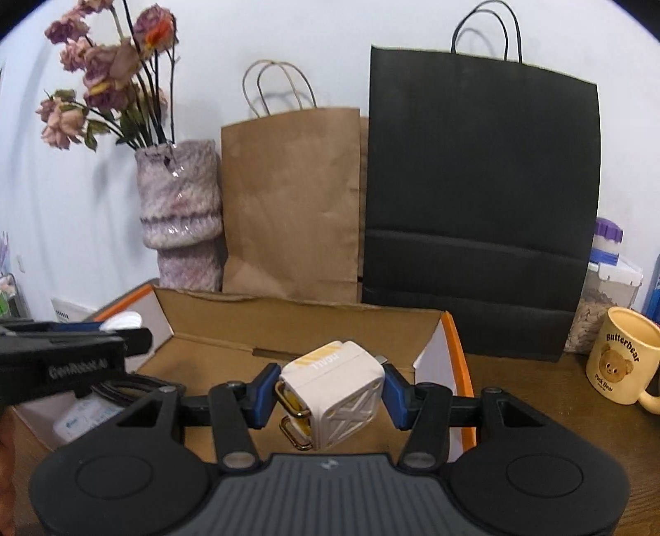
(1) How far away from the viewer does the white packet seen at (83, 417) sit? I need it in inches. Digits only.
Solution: 6.4
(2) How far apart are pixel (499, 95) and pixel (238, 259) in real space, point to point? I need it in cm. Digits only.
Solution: 39.4
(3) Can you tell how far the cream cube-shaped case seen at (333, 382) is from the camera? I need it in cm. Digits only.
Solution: 12.2
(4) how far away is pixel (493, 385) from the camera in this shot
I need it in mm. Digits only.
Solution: 269
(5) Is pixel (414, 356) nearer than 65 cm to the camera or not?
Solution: Yes.
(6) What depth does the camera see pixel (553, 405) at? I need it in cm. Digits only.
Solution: 22.9
